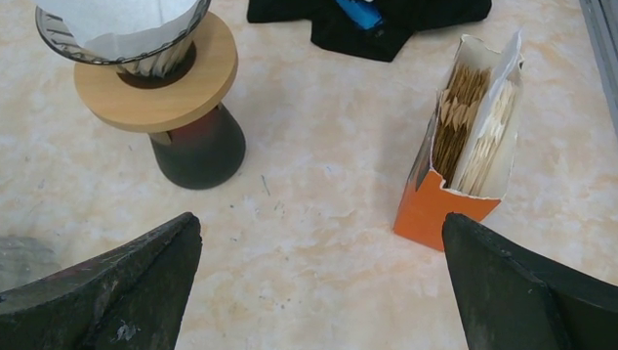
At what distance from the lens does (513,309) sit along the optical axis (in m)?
0.09

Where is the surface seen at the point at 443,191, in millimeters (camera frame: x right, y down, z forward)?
(94, 11, 290)

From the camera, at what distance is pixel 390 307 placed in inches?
14.62

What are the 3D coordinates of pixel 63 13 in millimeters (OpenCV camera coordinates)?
(-142, -94, 250)

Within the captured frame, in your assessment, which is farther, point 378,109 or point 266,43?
point 266,43

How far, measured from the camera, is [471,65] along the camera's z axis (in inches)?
13.32

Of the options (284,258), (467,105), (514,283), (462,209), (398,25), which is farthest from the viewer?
(398,25)

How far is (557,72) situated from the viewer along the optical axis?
0.48 m

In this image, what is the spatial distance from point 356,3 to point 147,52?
11.74 inches

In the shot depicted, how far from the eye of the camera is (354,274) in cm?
38.6

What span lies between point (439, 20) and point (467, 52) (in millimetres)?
173

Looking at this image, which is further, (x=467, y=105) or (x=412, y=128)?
(x=412, y=128)

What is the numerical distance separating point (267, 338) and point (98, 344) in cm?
29.9

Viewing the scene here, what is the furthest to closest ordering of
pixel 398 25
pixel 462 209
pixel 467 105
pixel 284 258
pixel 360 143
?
pixel 398 25
pixel 360 143
pixel 284 258
pixel 467 105
pixel 462 209

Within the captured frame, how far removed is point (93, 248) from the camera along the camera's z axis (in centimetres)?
40.9

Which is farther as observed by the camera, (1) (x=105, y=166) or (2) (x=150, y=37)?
(1) (x=105, y=166)

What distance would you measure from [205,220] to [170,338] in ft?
0.98

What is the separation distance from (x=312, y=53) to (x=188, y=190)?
0.714 feet

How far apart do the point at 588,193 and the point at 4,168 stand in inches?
23.64

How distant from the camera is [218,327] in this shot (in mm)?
372

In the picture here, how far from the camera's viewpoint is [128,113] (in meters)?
0.30

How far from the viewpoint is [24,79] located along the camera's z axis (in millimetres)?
505

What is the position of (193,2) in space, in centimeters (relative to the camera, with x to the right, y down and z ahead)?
(-6.9, -10.3, 25.3)
